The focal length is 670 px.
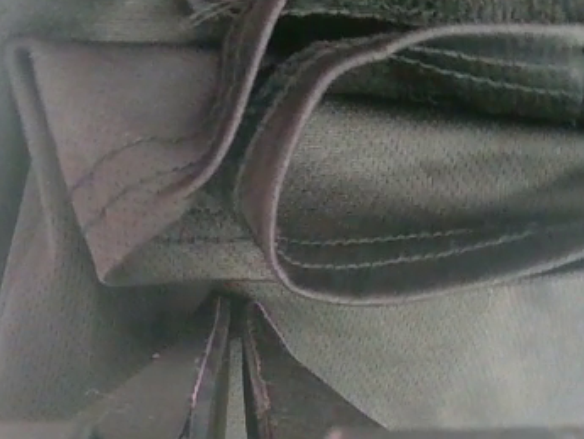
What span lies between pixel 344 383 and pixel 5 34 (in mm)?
105

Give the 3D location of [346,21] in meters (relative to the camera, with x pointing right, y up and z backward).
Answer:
(0.011, 0.039, -0.134)

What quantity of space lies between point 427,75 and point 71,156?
75mm

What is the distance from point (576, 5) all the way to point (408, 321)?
79 millimetres

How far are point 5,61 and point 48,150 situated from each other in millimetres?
17

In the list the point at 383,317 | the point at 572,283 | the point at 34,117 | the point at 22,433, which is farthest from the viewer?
the point at 572,283

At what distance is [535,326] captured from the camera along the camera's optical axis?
0.183 metres

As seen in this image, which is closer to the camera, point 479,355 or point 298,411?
point 298,411

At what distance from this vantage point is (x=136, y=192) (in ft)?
0.374

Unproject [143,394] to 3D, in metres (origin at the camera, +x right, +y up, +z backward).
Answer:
(-0.020, -0.024, -0.089)

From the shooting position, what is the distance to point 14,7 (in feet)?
0.367

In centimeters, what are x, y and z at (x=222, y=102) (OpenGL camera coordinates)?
(-1.3, 2.1, -11.9)

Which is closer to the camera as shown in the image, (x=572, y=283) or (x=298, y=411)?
(x=298, y=411)

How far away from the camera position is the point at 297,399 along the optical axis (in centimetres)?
8.9

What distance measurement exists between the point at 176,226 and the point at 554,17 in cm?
9.3

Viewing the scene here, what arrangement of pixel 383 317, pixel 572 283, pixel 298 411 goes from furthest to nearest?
pixel 572 283 → pixel 383 317 → pixel 298 411

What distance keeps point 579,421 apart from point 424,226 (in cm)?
10.4

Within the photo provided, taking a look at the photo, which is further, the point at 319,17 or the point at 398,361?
the point at 398,361

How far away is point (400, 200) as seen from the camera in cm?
14.4

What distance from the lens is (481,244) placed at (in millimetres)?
155

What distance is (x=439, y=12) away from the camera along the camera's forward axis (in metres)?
0.138

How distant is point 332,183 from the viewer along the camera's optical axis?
0.447 ft

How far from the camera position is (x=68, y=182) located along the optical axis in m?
0.114
